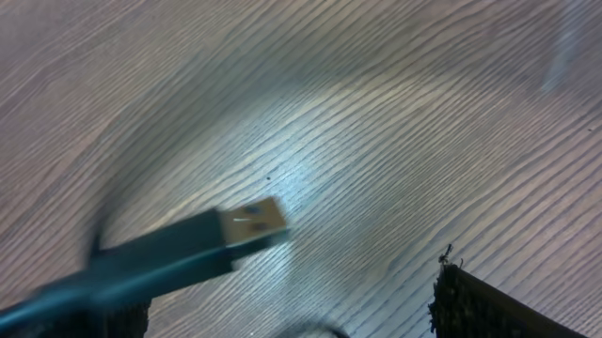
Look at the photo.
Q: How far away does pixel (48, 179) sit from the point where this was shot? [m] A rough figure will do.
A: Close to 0.32 m.
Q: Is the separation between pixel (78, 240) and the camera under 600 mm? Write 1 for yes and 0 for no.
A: 1
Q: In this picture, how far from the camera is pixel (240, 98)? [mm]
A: I'd say 311 mm.
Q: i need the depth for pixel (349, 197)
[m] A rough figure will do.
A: 0.29 m.
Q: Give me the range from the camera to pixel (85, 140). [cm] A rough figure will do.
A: Depth: 32 cm.
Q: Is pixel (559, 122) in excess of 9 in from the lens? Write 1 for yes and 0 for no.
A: 1
